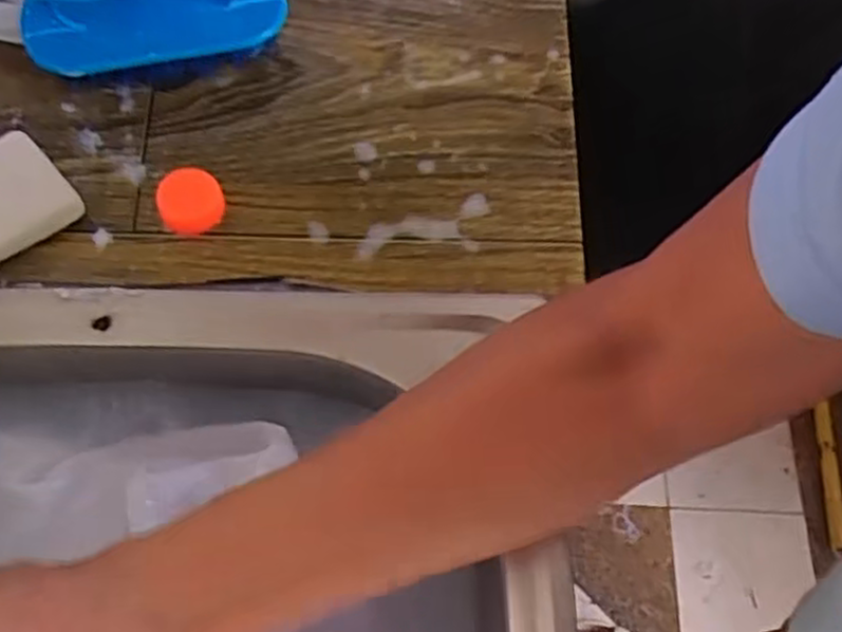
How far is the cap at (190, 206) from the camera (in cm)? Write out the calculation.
Edge pixels: (154, 201), (226, 201)
Physical size ~ 3.4 cm
Apparent size = 226 - 154 = 72 px
Focal length ~ 810 px
Distance = focal length * physical size / apparent size = 810 * 3.4 / 72 = 38.2 cm
